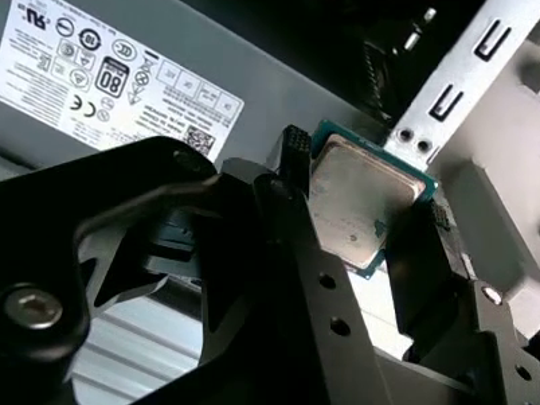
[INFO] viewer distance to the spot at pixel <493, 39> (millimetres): 151
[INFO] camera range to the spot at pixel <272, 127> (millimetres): 187
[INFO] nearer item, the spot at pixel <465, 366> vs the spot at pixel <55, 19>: spot at pixel <465, 366>
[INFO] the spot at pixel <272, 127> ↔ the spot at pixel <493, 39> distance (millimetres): 76
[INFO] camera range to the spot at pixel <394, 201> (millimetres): 146
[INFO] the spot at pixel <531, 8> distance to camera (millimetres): 146
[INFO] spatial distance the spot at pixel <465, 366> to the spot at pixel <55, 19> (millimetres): 160
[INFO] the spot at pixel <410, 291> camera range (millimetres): 135
